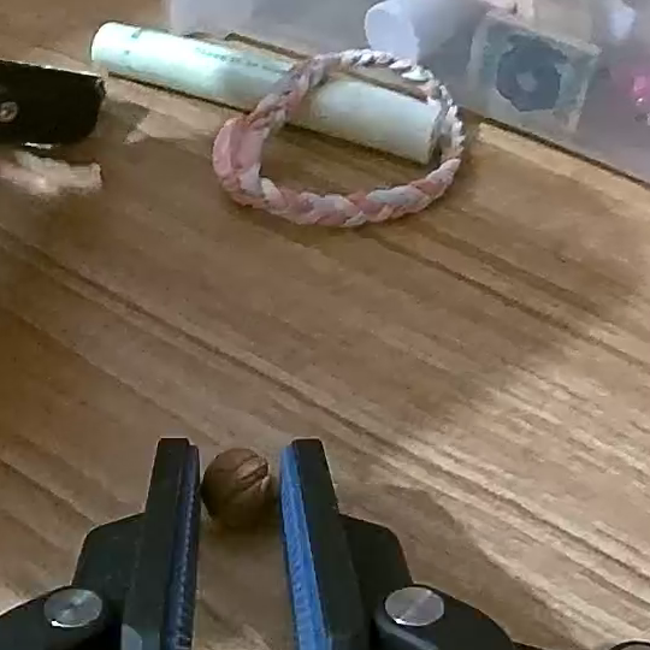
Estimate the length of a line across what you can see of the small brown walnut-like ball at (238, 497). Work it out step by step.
Actual span ≈ 1.5 cm
Edges: (238, 449), (238, 530)
Span in pixels = 530 - 449 = 81 px
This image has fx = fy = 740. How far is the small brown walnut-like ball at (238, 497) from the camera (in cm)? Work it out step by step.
Depth = focal length × actual span / span in pixels = 740 × 1.5 / 81 = 13.7 cm
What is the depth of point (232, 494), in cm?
12.8
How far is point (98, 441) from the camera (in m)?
0.145
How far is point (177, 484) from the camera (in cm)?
10.1
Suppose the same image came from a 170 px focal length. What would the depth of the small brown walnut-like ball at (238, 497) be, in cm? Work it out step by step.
Depth = focal length × actual span / span in pixels = 170 × 1.5 / 81 = 3.1 cm
